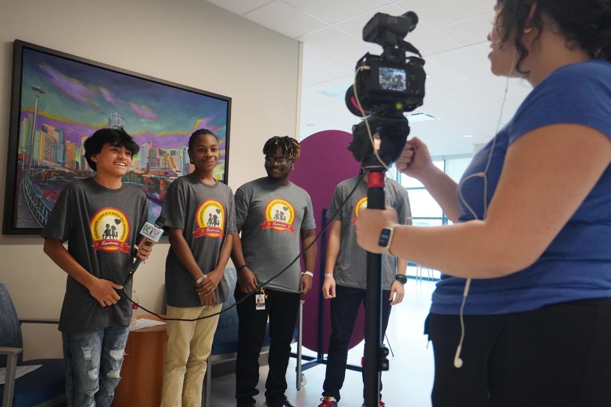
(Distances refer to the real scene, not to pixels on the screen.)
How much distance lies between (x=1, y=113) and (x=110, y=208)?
975 millimetres

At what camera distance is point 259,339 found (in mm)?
2510

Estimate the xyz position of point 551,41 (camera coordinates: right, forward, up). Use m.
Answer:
(0.38, 0.68, 0.25)

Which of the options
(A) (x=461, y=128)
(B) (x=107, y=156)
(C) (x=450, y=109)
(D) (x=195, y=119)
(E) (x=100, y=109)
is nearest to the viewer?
(B) (x=107, y=156)

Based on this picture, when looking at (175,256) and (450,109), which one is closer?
(175,256)

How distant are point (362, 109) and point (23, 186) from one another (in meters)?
2.27

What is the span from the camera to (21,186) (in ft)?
7.94

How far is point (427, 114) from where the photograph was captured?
6.59m

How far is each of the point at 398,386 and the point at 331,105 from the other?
4.13 m

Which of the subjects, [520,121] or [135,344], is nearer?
[520,121]

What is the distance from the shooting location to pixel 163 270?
10.0 feet

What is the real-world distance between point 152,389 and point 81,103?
1713 mm

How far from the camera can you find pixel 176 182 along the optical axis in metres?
2.35

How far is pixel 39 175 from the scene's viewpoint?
8.14 feet

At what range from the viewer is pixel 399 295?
2.71 meters

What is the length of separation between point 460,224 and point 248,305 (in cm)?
201

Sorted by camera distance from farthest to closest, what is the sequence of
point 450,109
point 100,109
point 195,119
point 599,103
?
point 450,109
point 195,119
point 100,109
point 599,103

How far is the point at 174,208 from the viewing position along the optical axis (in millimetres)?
2289

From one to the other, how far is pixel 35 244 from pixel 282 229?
4.61 ft

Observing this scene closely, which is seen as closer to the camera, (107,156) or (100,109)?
(107,156)

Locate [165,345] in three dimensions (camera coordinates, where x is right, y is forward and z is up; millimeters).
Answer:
(-767, 2416, -781)

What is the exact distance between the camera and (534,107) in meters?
0.62

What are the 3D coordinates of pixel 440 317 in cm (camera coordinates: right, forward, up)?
(24, 78, -20)
